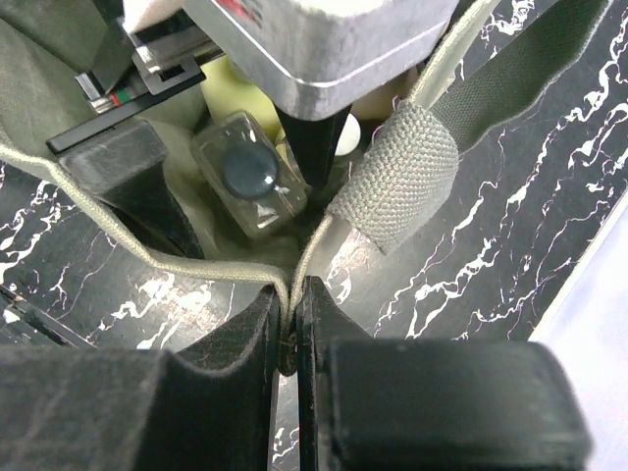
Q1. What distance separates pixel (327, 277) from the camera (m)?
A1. ~0.413 m

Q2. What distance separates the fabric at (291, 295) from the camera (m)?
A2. ~0.131 m

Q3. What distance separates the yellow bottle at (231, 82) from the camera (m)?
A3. ~0.276 m

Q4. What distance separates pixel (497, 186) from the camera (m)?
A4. ~0.444 m

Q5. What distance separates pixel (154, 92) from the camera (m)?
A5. ~0.139 m

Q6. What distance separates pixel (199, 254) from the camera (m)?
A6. ~0.190 m

